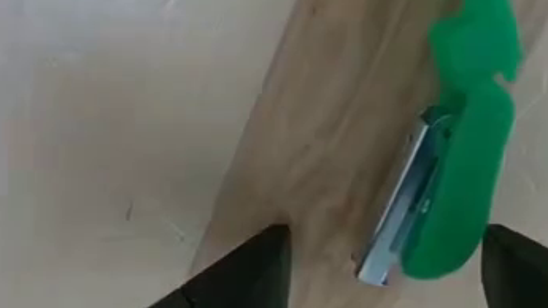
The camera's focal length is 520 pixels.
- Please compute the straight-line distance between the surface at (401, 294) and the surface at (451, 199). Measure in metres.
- ~0.028 m.
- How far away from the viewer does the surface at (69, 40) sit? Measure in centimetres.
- ~9.2 cm.
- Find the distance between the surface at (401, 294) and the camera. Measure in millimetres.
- ~111 mm.
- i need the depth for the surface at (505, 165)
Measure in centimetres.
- ~10.1 cm.
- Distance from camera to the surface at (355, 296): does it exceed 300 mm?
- No.
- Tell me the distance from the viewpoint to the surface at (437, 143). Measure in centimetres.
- ~9.4 cm.
